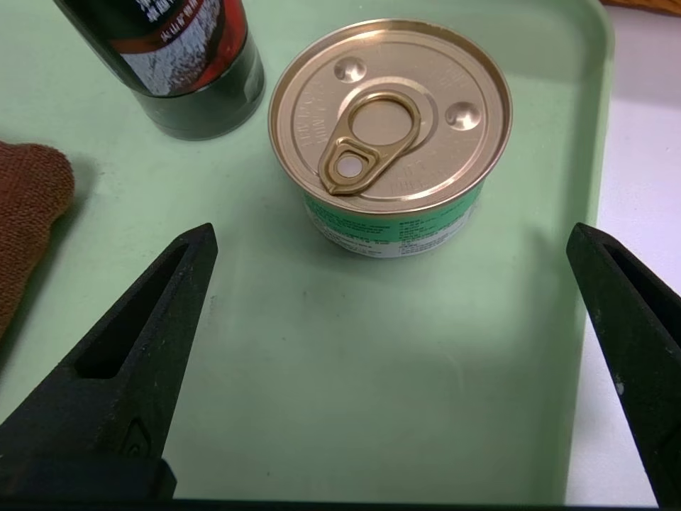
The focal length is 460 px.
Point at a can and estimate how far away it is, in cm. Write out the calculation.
Position in the image: (389, 114)
Opposite edges: (279, 79), (483, 181)
Size in pixels = sqrt((483 - 279)**2 + (181 - 79)**2) = 228 px
True size ~ 6.5 cm
Distance from the camera = focal length * true size / size in pixels = 460 * 6.5 / 228 = 13.1 cm
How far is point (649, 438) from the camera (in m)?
0.082
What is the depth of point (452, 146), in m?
0.123
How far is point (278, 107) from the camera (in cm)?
13.1
